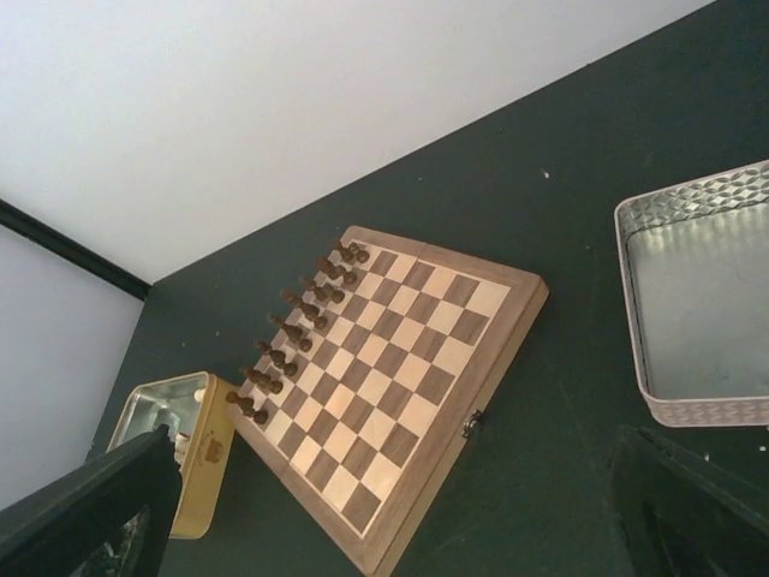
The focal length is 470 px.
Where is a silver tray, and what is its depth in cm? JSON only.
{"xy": [692, 239], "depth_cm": 37.6}
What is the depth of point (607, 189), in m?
0.451
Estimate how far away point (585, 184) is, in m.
0.469
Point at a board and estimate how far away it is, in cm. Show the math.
Location: (417, 345)
Edge pixels: (302, 504), (446, 250)
Size in pixels = sqrt((446 - 302)^2 + (504 - 250)^2) = 292 px
Actual size: about 28.6 cm
Distance from the camera = focal length * actual size / size in pixels = 470 * 28.6 / 292 = 46.0 cm
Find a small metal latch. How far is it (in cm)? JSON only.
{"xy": [474, 421], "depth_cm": 39.6}
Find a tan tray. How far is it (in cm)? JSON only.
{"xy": [166, 402], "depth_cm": 68.8}
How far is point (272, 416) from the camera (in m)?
0.520
